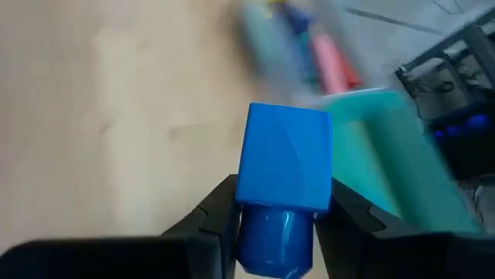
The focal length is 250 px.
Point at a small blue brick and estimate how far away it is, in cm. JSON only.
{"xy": [286, 158], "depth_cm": 7.9}
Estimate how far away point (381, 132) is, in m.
0.307
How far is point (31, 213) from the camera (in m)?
0.154
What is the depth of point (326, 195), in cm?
7.6
